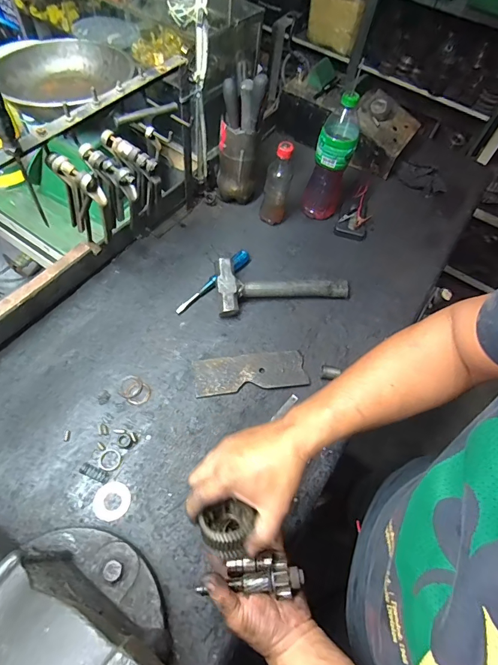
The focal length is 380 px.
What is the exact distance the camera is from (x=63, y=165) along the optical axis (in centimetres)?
49.1

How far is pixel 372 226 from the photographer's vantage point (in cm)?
89.1

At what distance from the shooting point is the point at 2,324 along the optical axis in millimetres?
639

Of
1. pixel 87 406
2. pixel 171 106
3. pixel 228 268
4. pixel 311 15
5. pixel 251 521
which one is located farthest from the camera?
pixel 311 15

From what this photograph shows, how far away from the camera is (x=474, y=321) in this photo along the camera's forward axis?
398 mm

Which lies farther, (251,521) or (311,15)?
(311,15)

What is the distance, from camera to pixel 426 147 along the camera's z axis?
1117 millimetres

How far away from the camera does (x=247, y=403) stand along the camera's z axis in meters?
0.668

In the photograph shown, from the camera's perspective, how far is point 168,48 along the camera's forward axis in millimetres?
855

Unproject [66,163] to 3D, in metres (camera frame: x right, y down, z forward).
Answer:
(-0.242, -0.225, 0.493)

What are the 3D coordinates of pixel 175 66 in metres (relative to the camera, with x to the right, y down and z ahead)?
(-0.116, -0.423, 0.588)

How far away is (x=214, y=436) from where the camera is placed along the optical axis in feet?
2.067

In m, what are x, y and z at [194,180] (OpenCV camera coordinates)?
(-0.124, -0.345, 0.846)

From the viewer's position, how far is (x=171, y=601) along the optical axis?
50.6 cm

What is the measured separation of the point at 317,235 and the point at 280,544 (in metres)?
0.637

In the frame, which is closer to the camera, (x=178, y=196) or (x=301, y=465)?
(x=301, y=465)

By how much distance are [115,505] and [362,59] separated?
1.916 metres

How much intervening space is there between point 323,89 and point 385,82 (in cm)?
88.9

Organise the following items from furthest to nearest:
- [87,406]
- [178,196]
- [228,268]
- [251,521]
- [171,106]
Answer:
[178,196]
[228,268]
[87,406]
[171,106]
[251,521]

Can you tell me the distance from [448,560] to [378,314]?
550 millimetres

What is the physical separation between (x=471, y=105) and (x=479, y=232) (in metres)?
0.513

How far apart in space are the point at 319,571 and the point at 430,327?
84.4cm
